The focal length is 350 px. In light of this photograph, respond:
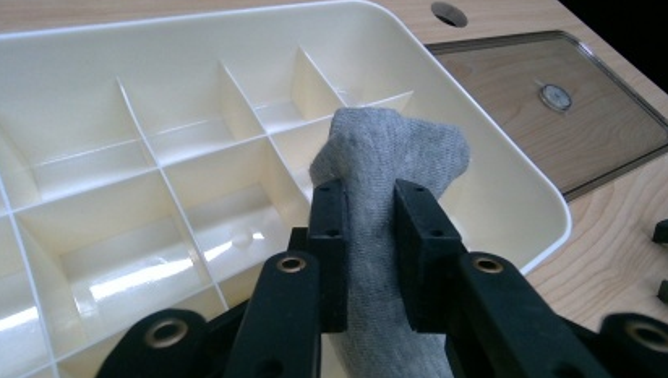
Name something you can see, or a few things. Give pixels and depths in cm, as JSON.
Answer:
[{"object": "grey sock", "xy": [380, 206], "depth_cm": 9.7}, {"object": "cream divided box", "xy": [102, 93], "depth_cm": 18.8}]

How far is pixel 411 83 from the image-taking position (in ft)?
0.805

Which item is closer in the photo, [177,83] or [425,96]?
[177,83]

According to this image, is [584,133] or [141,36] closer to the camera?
[141,36]

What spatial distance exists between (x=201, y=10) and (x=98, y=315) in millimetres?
257

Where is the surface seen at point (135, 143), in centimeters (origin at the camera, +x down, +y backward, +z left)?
(-2.8, -21.9, 12.4)

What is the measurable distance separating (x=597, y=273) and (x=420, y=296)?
10.72 inches

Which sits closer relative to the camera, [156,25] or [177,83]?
[156,25]

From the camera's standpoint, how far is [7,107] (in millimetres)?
169

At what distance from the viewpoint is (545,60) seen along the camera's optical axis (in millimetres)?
427

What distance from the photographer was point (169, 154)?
221mm

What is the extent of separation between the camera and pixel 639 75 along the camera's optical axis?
475 mm

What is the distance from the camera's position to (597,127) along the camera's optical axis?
0.380 m

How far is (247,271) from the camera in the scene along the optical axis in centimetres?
15.1

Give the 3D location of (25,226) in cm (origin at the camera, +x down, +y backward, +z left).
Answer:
(1.6, -14.7, 13.0)

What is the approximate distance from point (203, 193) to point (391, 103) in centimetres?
13.6

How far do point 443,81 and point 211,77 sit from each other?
0.147 m

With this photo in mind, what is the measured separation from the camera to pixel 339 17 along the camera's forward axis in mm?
240
